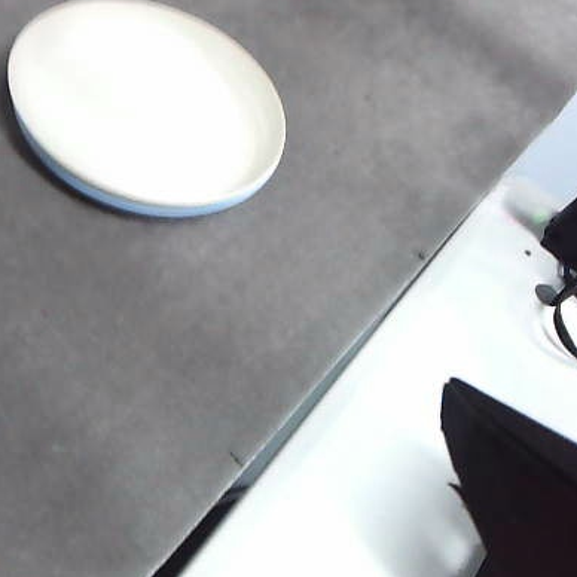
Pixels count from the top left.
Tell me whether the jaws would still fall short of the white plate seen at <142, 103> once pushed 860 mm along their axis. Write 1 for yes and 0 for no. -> 0
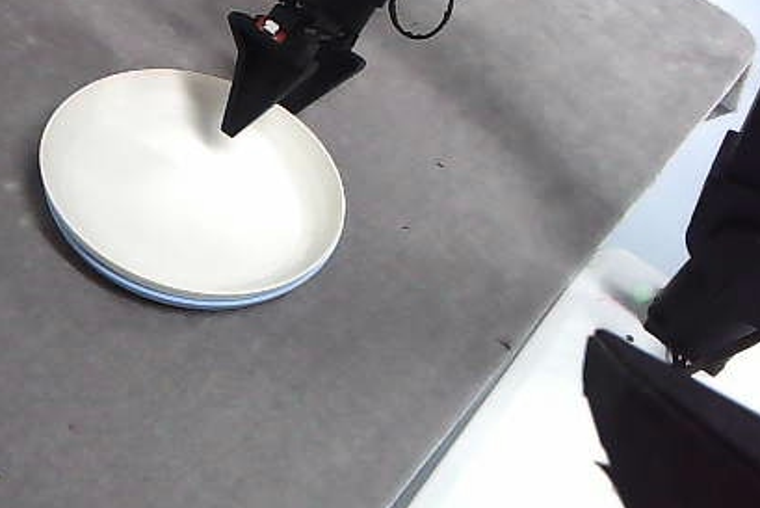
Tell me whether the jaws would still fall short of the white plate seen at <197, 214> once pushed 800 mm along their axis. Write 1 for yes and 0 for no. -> 0
